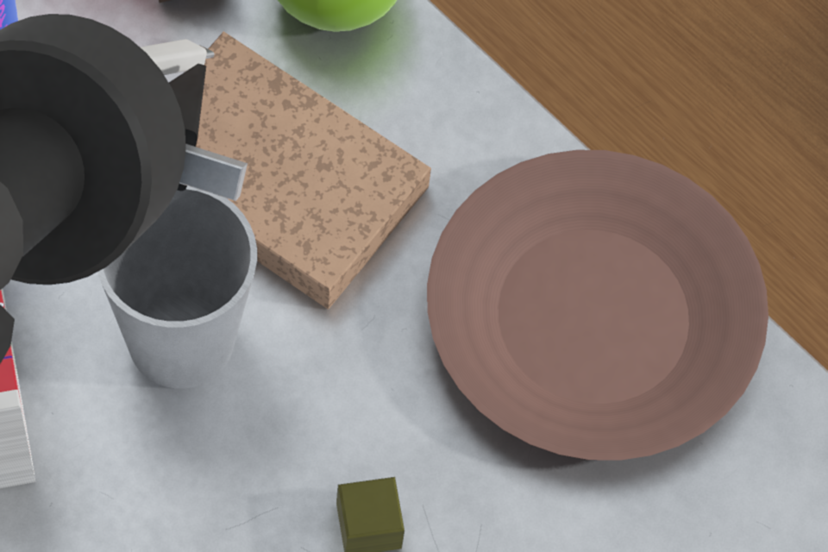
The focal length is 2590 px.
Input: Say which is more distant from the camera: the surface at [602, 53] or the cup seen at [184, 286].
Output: surface at [602, 53]
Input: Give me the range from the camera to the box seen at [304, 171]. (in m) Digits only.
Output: 1.32
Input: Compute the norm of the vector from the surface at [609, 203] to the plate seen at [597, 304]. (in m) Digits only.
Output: 0.06
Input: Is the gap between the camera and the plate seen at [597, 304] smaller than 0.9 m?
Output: no
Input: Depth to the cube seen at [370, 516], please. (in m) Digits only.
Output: 1.24
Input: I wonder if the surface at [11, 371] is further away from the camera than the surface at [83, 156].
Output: yes
